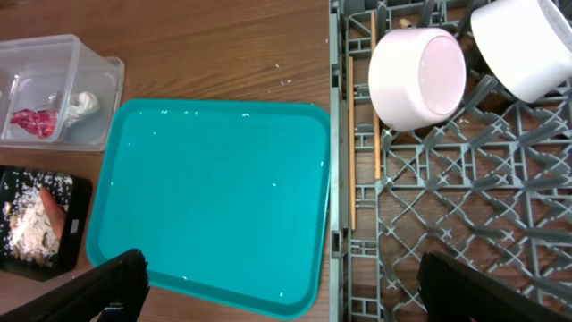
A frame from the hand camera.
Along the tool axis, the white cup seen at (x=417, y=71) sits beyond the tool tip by 22.3 cm.
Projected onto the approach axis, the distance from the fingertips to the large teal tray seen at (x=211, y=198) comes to 32.4 cm.
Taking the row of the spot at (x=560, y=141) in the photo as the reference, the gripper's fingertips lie below it.
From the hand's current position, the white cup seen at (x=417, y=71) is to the right.
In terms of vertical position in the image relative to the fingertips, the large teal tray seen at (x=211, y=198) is further up.
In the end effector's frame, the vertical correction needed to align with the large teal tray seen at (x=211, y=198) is 17.7 cm down.
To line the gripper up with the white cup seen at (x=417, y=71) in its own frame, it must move 3.3 cm up.
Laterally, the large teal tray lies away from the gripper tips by 11.7 cm left.
